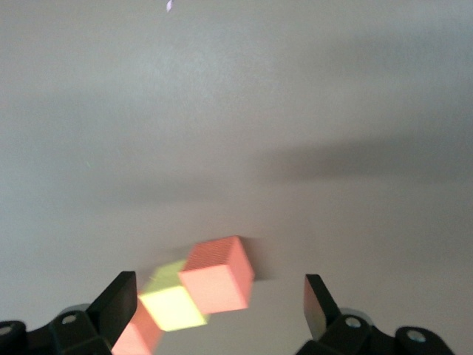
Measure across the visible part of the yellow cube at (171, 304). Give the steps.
Real size: about 8.3 cm
Endpoints: (157, 269), (182, 328)
Apparent size = sqrt((182 - 157)^2 + (328 - 269)^2) = 64 px
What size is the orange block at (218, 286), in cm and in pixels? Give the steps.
Real size: about 8.2 cm
Endpoints: (209, 241), (224, 311)
Apparent size = sqrt((224 - 209)^2 + (311 - 241)^2) = 72 px
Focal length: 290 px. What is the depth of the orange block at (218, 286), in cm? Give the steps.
Depth = focal length * real size / apparent size = 290 * 8.2 / 72 = 33.0 cm
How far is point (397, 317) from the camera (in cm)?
36.1
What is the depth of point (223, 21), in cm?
27.1
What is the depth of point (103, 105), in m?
0.323
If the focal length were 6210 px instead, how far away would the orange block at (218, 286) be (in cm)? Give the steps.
Depth = focal length * real size / apparent size = 6210 * 8.2 / 72 = 707.2 cm
